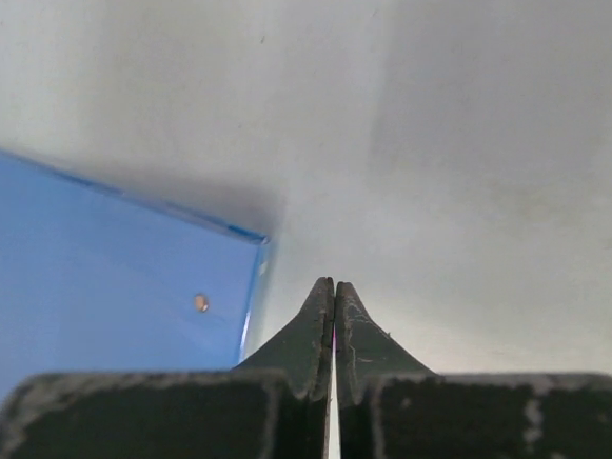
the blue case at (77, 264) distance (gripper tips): 16.0 centimetres
